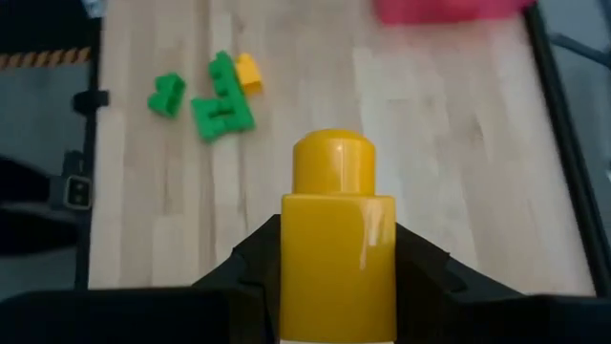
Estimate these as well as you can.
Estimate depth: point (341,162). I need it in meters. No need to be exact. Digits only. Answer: 0.09
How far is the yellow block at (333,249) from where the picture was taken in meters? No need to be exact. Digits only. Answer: 0.08
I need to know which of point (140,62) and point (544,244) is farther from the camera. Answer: point (140,62)
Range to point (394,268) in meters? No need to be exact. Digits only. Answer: 0.08
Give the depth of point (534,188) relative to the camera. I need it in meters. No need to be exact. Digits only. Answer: 0.47
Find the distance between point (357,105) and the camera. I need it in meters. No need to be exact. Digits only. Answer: 0.50
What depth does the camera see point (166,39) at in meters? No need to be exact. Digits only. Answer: 0.53
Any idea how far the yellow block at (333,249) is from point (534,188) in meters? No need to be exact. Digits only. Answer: 0.52
